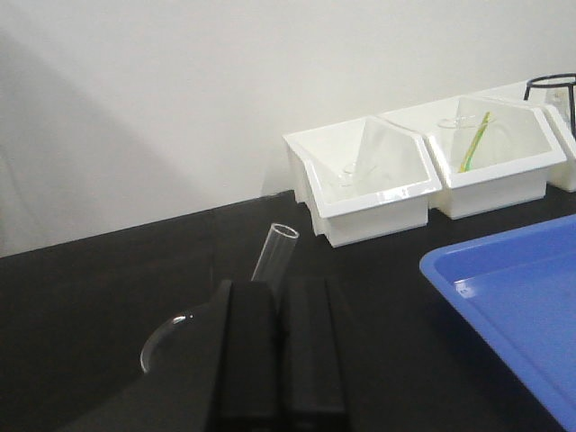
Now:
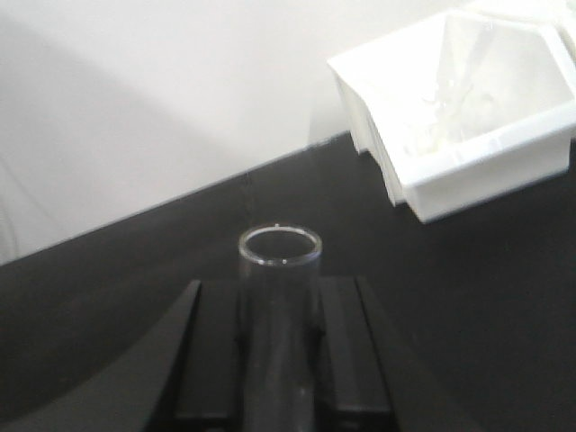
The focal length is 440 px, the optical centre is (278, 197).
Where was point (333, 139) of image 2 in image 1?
[281, 193]
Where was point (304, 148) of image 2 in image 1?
[258, 198]
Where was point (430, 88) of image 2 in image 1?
[352, 165]
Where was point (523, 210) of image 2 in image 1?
[396, 245]
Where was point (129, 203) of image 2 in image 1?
[109, 222]
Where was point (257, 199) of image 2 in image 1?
[217, 229]
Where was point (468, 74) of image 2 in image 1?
[376, 158]
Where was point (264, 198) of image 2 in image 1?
[222, 229]
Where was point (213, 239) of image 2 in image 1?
[180, 253]
